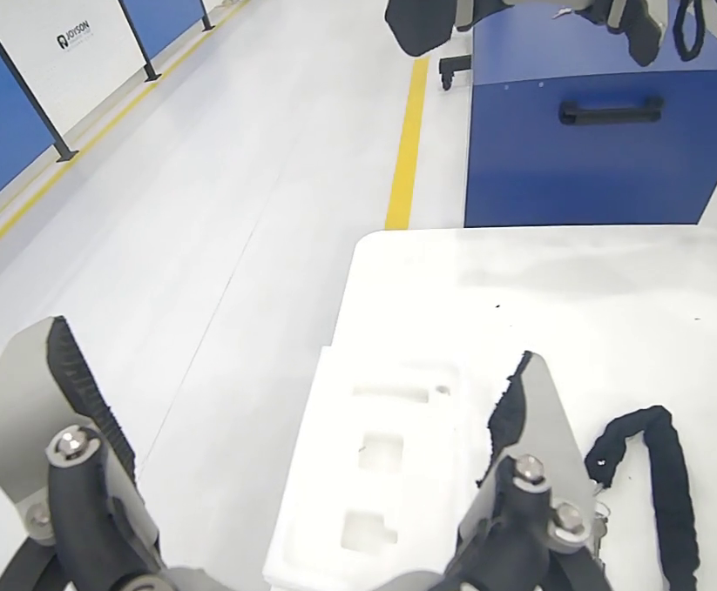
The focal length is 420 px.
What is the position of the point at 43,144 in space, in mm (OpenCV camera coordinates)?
(-2238, -1104, 2756)

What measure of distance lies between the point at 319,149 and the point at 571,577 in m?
2.44

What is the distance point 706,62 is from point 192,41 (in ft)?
16.58

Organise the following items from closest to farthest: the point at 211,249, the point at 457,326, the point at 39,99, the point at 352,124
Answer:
the point at 457,326
the point at 211,249
the point at 352,124
the point at 39,99

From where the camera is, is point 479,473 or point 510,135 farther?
point 510,135

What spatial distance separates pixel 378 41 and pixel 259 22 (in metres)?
1.85

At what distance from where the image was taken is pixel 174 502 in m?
1.07

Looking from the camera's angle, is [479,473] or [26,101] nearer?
[479,473]

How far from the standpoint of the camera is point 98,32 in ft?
10.52

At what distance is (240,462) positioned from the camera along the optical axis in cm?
113.6

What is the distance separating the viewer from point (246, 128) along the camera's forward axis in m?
2.71

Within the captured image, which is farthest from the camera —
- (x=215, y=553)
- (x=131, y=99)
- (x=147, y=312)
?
(x=131, y=99)

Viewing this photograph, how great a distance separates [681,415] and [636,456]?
0.08 metres

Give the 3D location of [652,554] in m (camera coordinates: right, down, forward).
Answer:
(0.291, 0.253, 0.407)

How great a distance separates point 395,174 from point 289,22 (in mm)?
3113

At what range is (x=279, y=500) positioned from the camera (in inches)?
41.45

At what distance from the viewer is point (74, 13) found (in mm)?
2952

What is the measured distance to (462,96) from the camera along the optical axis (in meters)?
2.53

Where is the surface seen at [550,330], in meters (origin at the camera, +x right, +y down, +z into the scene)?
(0.270, 0.050, 0.621)

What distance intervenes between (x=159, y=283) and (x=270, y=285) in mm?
531

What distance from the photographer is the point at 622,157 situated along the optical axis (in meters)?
0.74

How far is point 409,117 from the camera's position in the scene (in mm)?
2434
